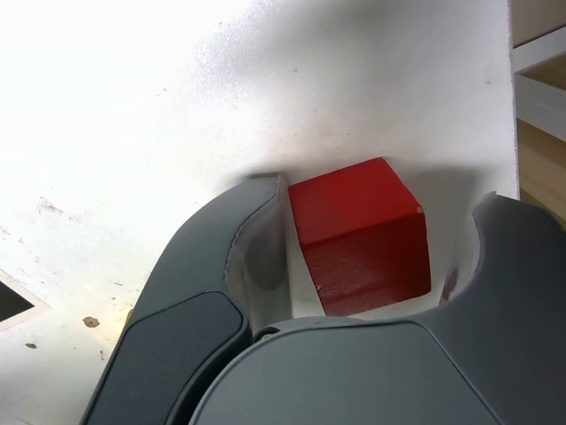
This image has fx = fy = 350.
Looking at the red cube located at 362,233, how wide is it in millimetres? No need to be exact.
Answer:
39
